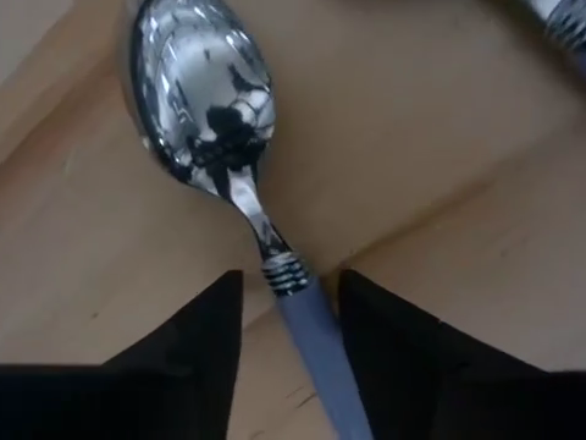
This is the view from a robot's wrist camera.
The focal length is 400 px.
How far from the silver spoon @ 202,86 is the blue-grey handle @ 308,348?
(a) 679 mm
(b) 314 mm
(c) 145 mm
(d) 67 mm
d

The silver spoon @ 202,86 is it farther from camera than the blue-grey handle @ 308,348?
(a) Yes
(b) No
b

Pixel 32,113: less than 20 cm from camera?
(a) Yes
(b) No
a

